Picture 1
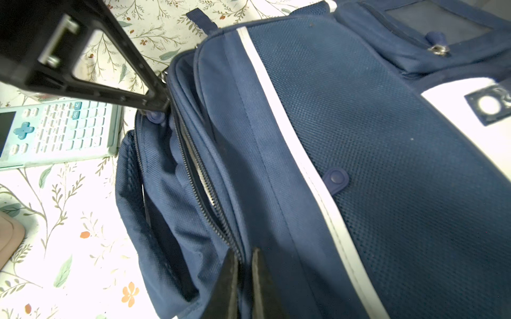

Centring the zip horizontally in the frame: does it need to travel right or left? left
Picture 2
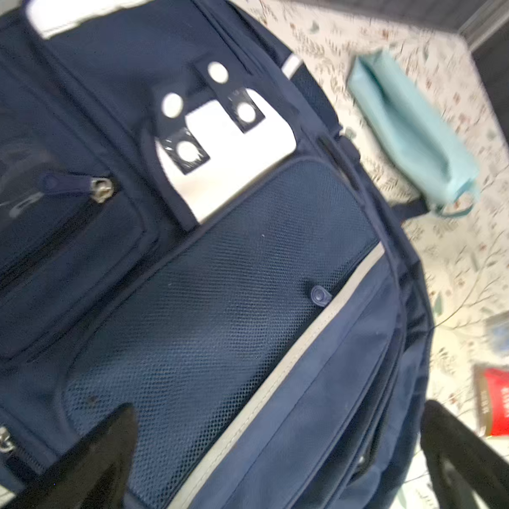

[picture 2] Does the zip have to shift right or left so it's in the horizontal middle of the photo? right
